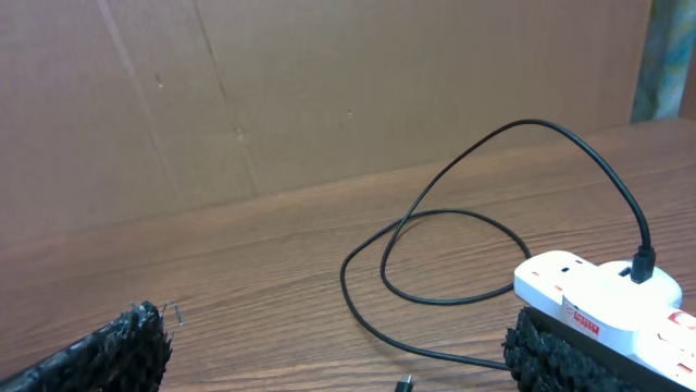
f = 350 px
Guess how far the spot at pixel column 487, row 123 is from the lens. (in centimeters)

61.7

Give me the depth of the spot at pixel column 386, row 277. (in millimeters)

384

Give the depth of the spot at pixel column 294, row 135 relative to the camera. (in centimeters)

61.6

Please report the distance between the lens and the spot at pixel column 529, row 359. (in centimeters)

8.7

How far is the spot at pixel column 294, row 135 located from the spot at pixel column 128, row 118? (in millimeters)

280

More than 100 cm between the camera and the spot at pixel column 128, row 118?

no

